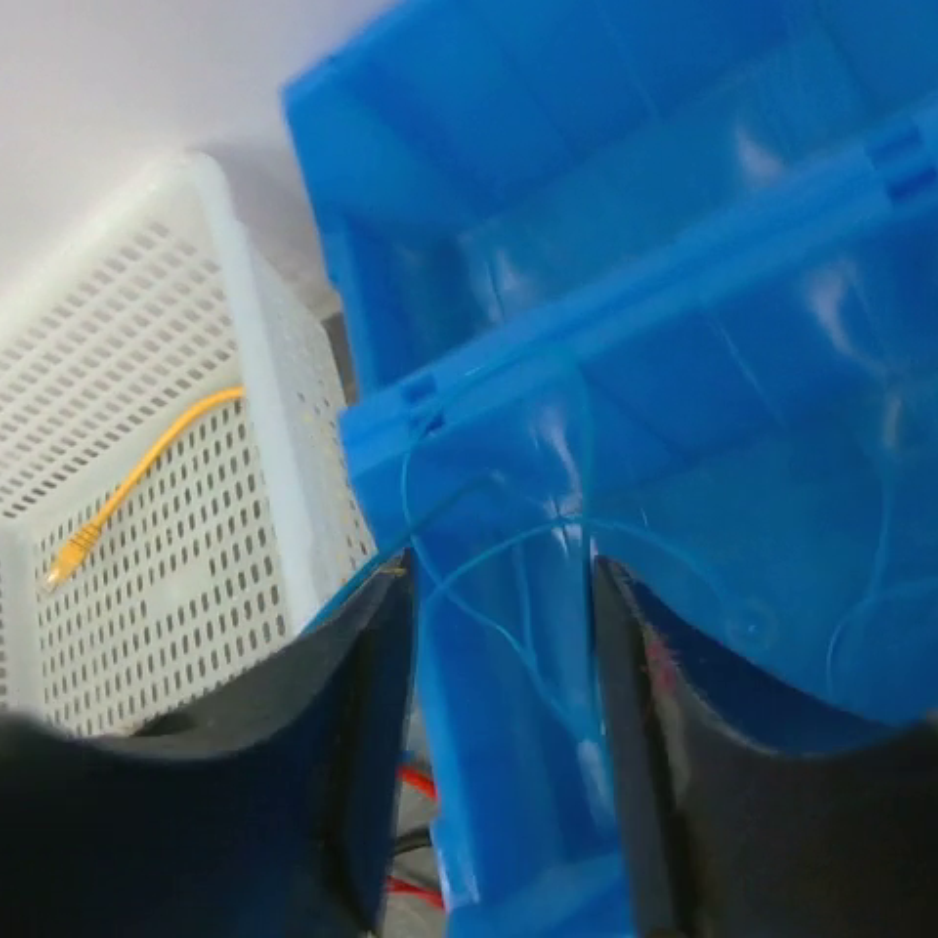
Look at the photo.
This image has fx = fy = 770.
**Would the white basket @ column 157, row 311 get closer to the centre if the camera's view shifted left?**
yes

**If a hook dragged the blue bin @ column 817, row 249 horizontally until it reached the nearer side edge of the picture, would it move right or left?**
right

